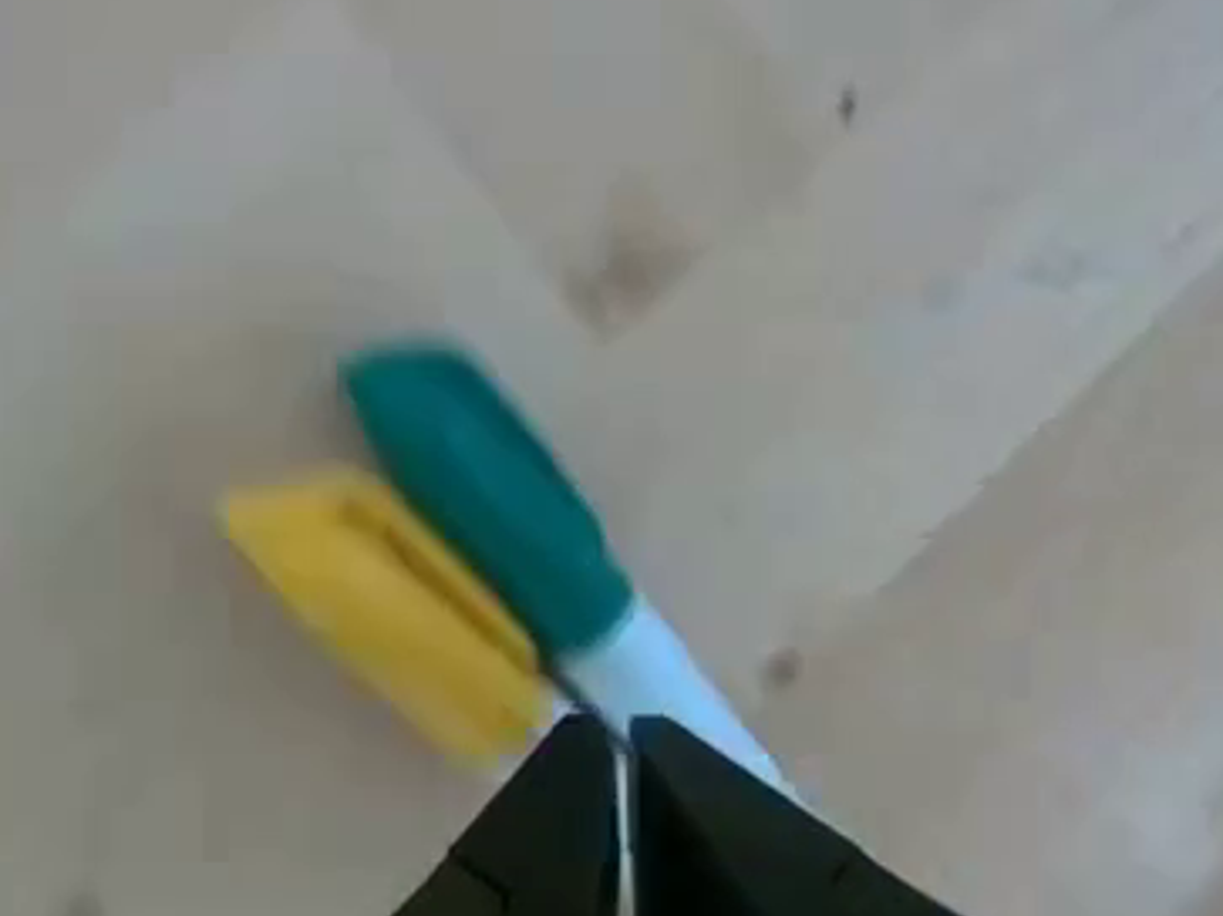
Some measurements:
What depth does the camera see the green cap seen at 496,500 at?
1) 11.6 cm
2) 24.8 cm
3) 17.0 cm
1
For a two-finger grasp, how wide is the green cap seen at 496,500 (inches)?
0.6 in
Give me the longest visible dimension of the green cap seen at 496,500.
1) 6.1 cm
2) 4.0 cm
2
